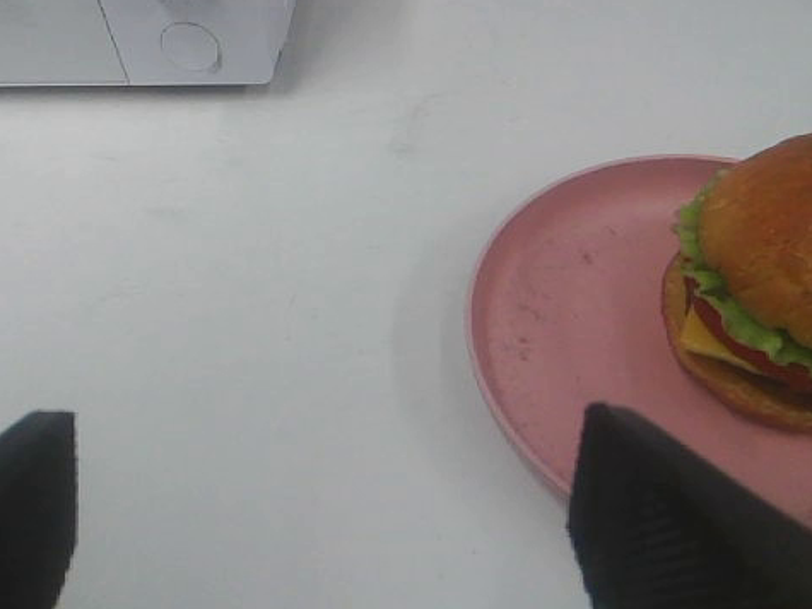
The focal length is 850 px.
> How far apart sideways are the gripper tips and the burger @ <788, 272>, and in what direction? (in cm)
17.2 centimetres to the right
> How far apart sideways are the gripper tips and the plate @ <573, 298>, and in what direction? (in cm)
12.7 centimetres to the right
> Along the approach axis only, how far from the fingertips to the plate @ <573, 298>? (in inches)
10.9 inches
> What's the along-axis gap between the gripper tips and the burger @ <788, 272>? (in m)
0.184 metres
